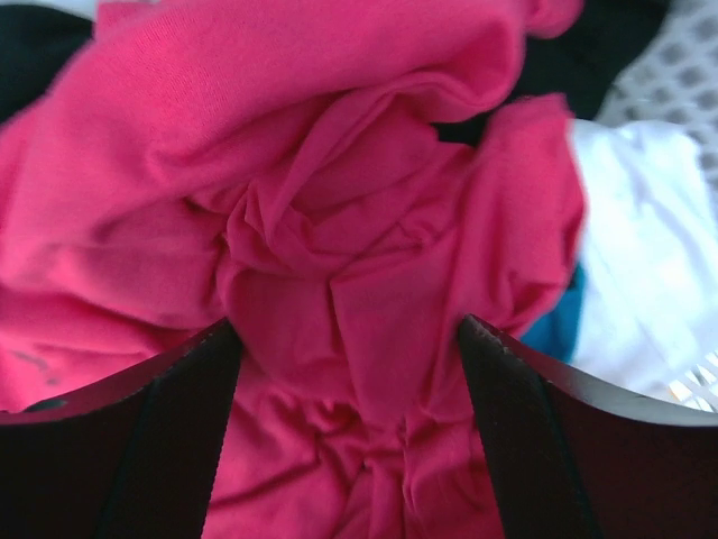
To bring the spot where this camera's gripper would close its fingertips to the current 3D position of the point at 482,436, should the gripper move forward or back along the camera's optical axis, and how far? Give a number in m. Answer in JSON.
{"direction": "back", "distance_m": 0.025}

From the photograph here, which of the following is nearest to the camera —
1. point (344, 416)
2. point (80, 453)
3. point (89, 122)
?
point (80, 453)

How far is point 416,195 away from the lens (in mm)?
132

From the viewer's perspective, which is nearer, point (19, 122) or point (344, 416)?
point (19, 122)

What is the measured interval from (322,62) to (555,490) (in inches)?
3.85

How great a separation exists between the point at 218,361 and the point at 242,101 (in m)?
0.070

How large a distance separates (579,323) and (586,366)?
0.017 metres

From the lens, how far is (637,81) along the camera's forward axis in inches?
6.44

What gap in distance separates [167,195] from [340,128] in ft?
0.147

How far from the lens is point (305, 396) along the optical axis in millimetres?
141

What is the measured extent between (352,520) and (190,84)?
0.157 metres

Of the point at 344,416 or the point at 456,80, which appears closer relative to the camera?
the point at 456,80

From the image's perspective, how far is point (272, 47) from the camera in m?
0.092

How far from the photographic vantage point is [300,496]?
0.159 m

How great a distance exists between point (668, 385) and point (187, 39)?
195 mm

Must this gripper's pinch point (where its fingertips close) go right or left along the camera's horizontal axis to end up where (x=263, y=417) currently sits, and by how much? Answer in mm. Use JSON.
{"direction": "left", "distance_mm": 30}

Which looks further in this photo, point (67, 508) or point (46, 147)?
point (46, 147)

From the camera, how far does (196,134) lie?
0.094 metres

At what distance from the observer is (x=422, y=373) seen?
0.142 m

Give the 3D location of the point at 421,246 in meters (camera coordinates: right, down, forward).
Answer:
(0.021, -0.007, 0.135)

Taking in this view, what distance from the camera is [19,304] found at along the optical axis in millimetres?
129

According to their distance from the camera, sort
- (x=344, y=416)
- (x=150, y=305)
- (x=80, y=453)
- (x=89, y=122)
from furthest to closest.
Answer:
(x=344, y=416), (x=150, y=305), (x=89, y=122), (x=80, y=453)

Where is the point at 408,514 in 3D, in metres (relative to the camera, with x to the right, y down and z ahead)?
(0.021, 0.092, 0.161)

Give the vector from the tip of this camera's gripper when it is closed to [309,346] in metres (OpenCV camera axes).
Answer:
(-0.013, 0.005, -0.011)

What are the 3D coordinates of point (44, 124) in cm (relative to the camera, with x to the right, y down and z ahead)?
(-7.2, -3.3, 9.9)

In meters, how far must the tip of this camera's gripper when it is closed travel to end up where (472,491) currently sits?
0.076

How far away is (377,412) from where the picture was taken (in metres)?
0.138
